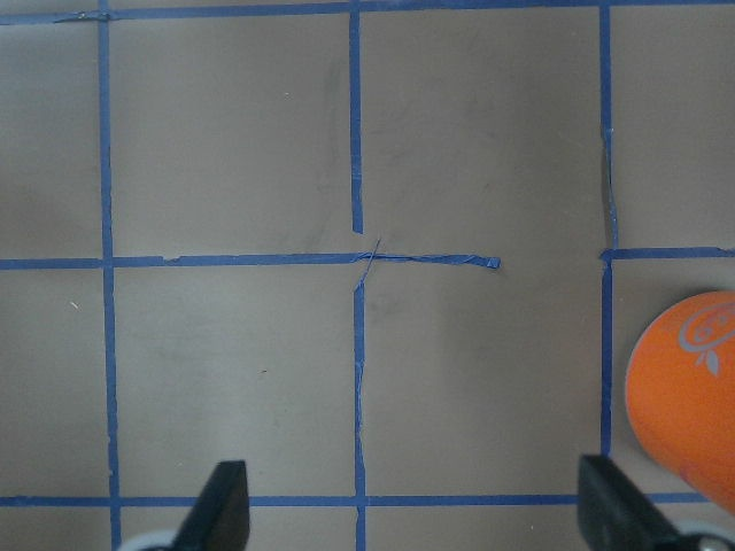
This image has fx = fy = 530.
**Question:** Judge whether the spot at pixel 542,501 lies more than 120 centimeters away from the camera.
**Answer:** no

**Question:** Using depth, how far is the spot at pixel 13,38 from the spot at pixel 628,295, in centimetres?
**Answer:** 64.4 centimeters

**Question:** Say how far the spot at pixel 320,373 is from the spot at pixel 155,342. Give it in centimetres.
**Answer:** 16.5 centimeters

